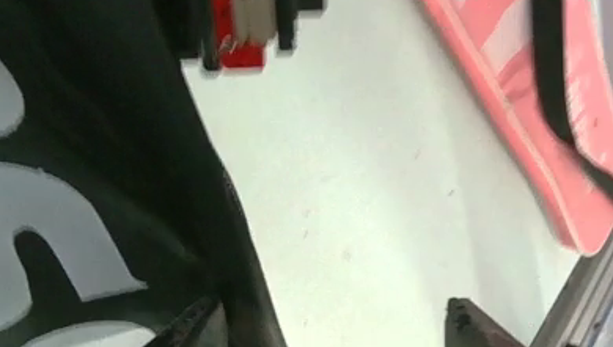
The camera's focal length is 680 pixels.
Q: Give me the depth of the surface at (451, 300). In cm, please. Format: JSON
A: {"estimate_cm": 17.7}
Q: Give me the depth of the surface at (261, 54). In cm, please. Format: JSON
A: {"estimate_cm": 11.6}
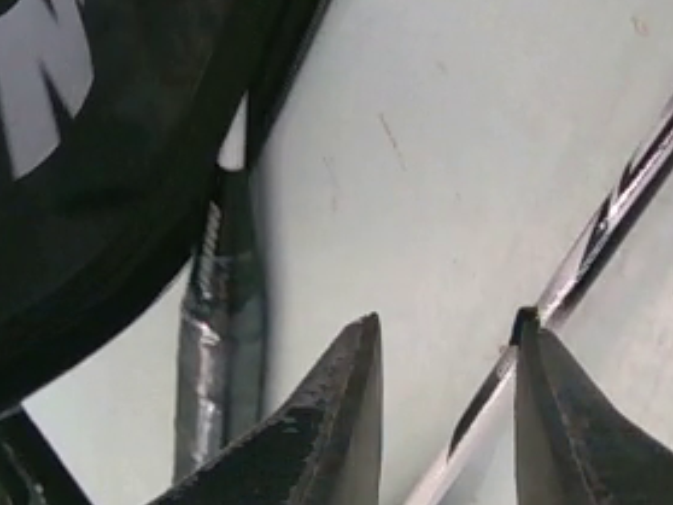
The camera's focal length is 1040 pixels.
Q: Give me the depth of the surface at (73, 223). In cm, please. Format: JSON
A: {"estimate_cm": 29.7}
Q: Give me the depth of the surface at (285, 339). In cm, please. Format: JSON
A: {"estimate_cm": 31.8}
